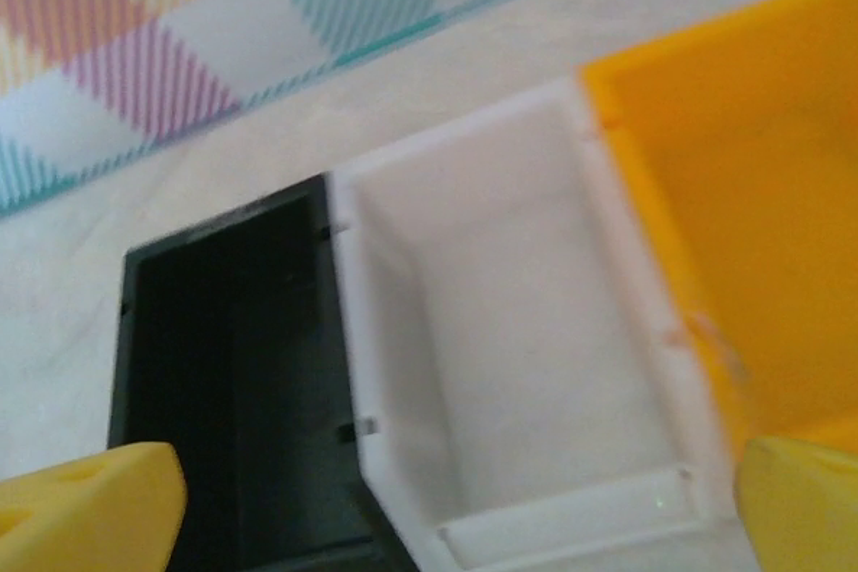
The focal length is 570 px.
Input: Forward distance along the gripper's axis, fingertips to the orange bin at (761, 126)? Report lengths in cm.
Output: 21.8
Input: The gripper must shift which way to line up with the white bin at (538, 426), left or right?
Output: right
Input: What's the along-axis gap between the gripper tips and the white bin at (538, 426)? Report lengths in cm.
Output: 13.6
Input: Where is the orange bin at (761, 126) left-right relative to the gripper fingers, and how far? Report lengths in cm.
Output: right: 15.7
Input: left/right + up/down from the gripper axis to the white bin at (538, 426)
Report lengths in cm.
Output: right: 4.1; down: 11.7
